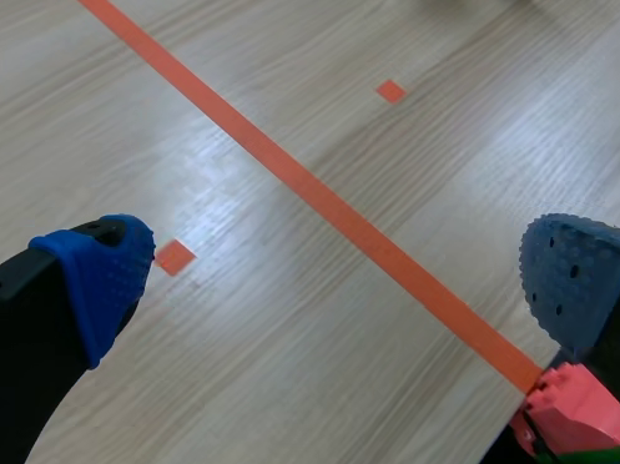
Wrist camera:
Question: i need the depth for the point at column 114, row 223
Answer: 0.100 metres

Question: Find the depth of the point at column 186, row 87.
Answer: 0.372 metres

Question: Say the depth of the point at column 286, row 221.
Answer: 0.325 metres

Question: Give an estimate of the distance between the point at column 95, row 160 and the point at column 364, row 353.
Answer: 0.223 metres

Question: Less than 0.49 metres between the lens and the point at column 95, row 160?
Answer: Yes

